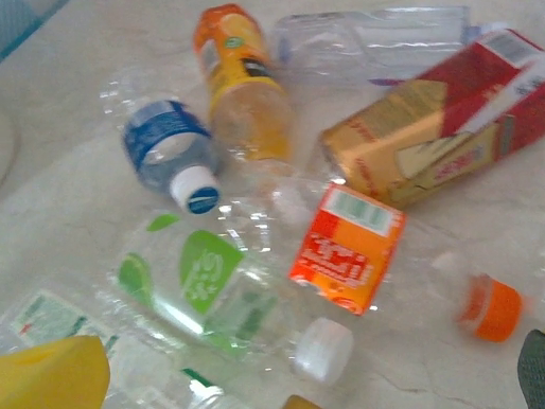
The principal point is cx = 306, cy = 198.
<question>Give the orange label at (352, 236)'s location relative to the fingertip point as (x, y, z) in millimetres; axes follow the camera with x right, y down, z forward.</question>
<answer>(20, -17, 104)</answer>
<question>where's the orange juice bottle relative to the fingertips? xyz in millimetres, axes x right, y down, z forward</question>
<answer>(-41, -97, 205)</answer>
